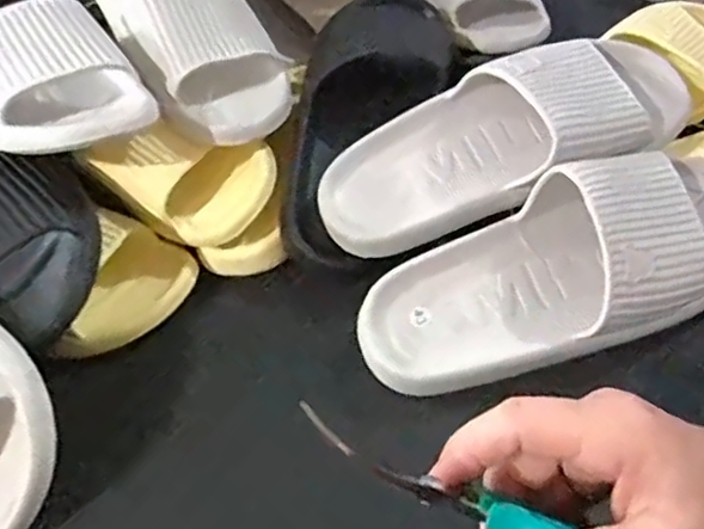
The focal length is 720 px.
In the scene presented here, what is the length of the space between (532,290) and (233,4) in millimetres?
329

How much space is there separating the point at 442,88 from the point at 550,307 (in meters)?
0.201

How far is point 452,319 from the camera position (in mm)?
460

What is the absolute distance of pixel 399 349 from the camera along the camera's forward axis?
0.449 m

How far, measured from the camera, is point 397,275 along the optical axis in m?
0.472

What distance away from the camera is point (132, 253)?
0.560m

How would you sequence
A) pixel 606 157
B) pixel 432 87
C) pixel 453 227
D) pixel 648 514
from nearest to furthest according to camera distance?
pixel 648 514
pixel 606 157
pixel 453 227
pixel 432 87

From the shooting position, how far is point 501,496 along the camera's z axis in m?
0.278

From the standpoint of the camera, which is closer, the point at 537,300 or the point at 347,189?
the point at 537,300

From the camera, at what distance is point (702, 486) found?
9.76 inches

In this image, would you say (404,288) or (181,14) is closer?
(404,288)

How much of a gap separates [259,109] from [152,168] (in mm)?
93

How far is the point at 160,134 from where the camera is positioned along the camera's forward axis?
537mm

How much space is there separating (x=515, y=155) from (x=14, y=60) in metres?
0.347

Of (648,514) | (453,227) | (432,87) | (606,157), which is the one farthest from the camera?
(432,87)

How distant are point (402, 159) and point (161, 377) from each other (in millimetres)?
219

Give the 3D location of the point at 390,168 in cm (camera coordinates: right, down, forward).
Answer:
(2.8, -6.9, 51.3)

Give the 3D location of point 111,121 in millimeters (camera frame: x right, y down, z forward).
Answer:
(-156, -96, 492)

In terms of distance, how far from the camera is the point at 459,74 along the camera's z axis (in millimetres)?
560

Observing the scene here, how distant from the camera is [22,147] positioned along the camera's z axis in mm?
487

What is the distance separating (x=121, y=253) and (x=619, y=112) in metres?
0.372

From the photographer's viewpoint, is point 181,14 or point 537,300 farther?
point 181,14

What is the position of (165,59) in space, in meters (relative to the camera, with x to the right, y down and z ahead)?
(-0.134, -0.151, 0.535)
